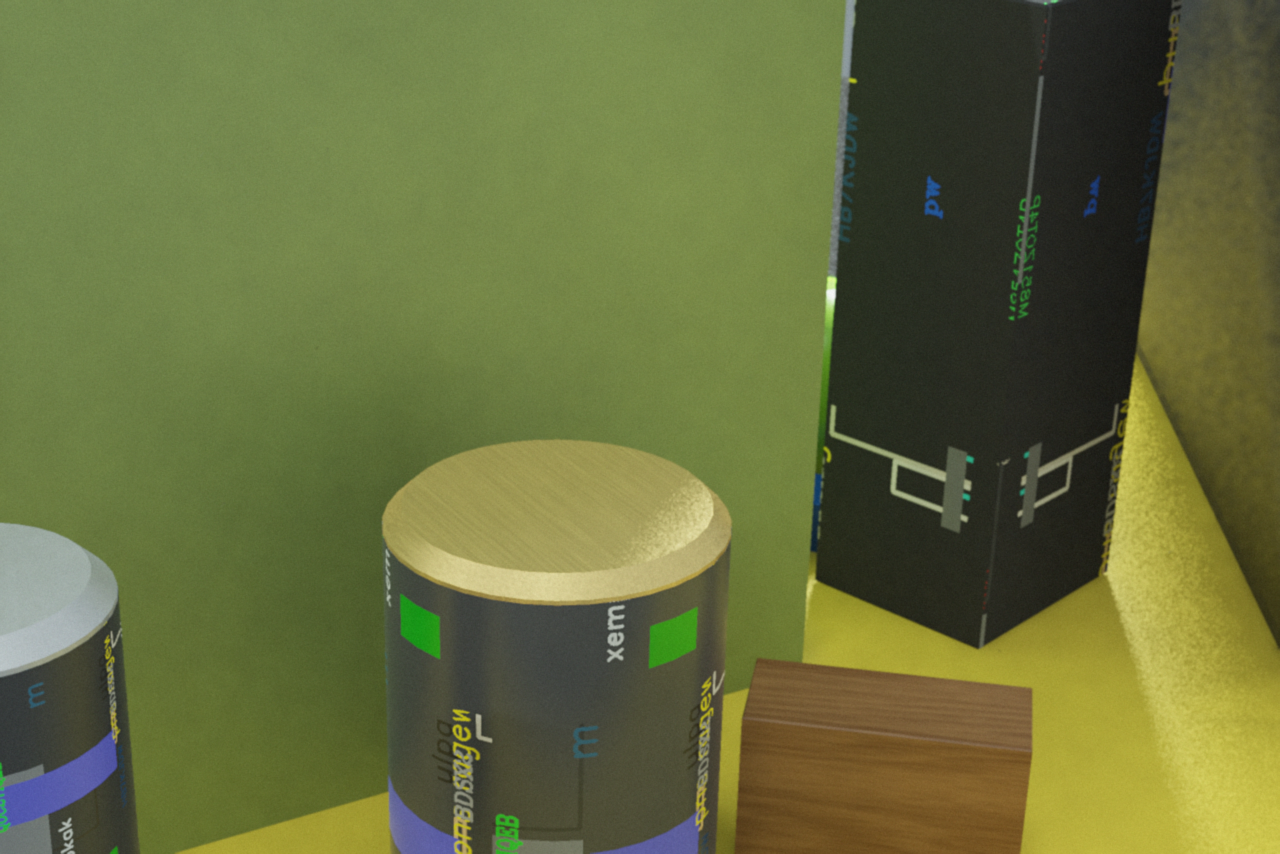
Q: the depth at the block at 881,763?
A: Around 47.1 cm.
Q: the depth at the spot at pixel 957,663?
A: Around 59.3 cm.
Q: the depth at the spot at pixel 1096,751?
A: Around 55.0 cm.
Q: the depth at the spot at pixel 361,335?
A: Around 47.2 cm.
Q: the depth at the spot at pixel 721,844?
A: Around 50.6 cm.
